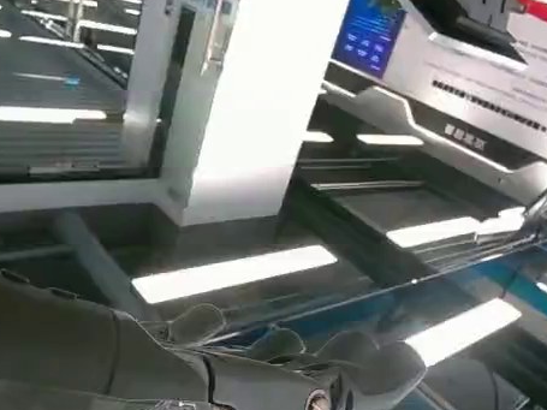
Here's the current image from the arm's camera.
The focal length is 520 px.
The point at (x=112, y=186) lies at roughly 363.9 centimeters from the camera.
